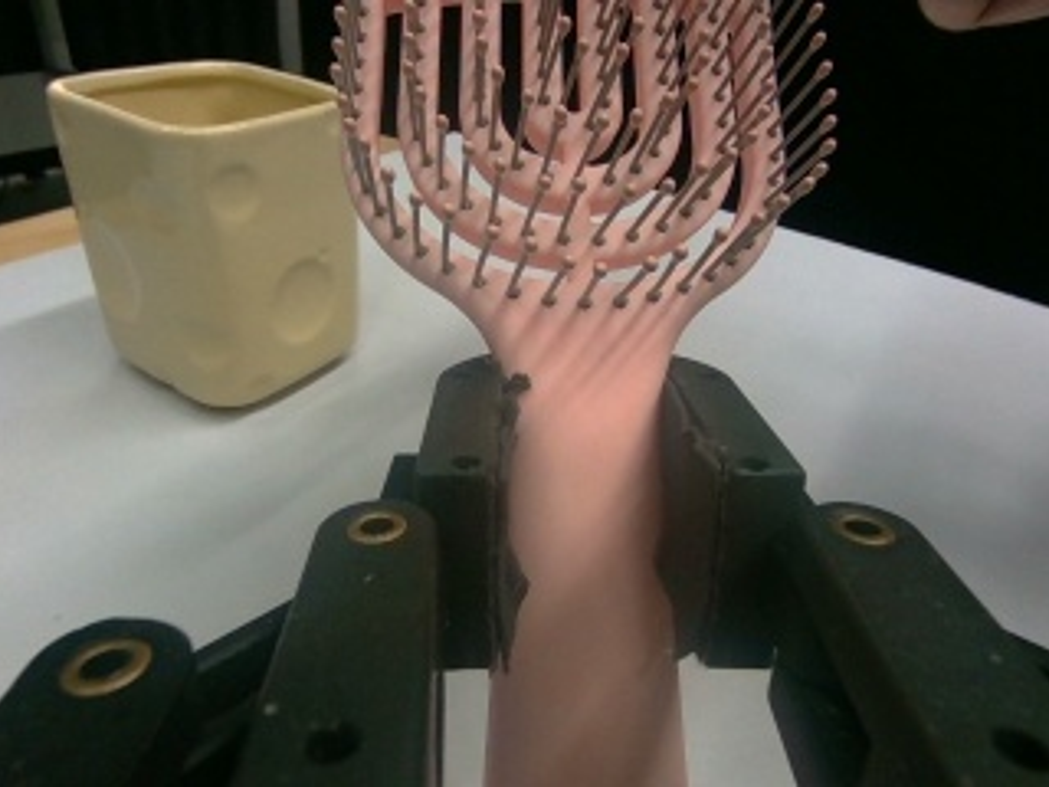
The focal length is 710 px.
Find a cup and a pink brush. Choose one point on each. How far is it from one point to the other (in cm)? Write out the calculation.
Cup: at (195, 139), depth ~ 21.2 cm
Pink brush: at (542, 224), depth ~ 10.0 cm
Offset in the image plane ~ 11.2 cm
Depth offset = 21.2 - 10.0 = 11.2 cm
Straight-line distance = sqrt(offset in the image plane**2 + depth offset**2) = sqrt(11.2**2 + 11.2**2) = 15.8 cm
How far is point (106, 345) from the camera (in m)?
0.307
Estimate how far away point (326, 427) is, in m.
0.278
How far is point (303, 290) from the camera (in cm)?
27.0
